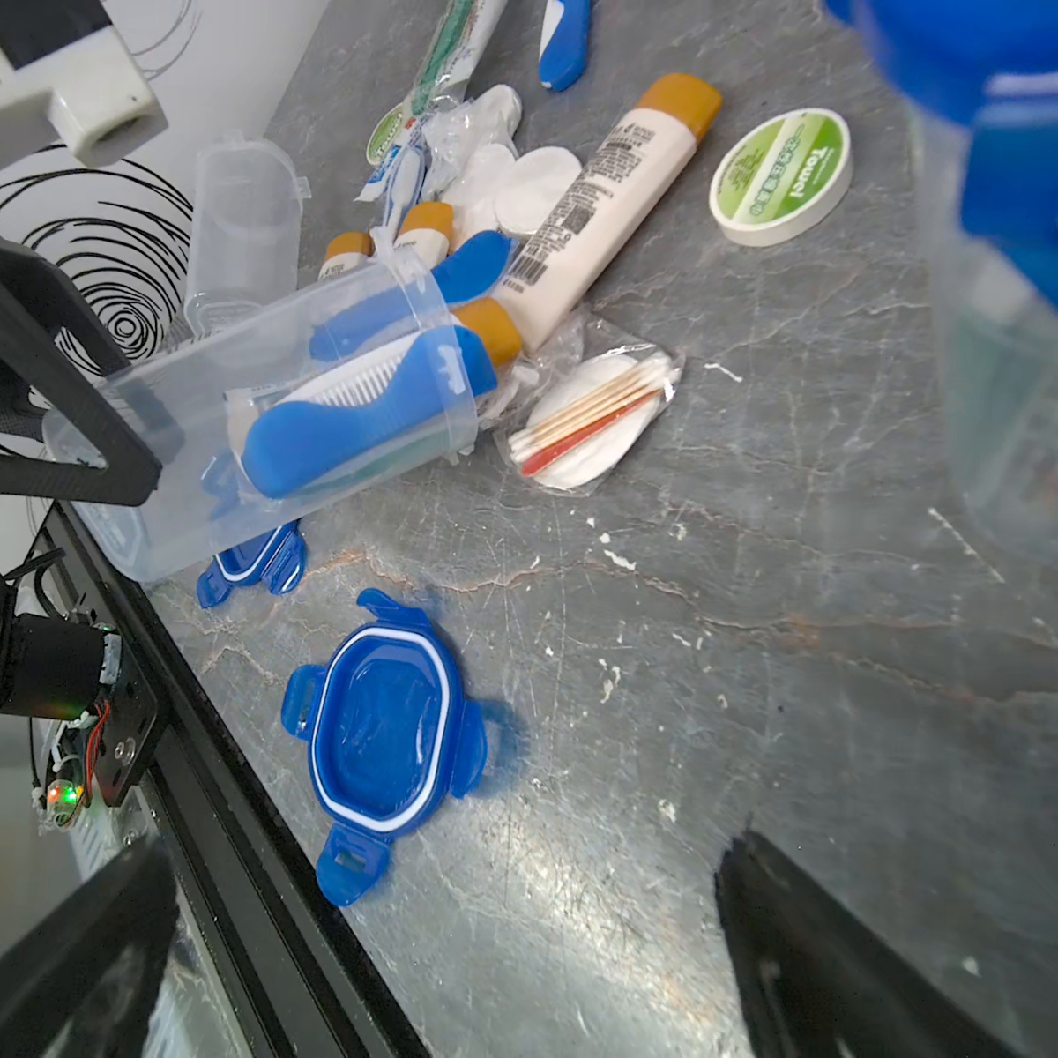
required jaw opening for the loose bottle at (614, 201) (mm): 33
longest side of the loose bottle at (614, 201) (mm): 116
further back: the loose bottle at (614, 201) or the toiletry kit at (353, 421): loose bottle
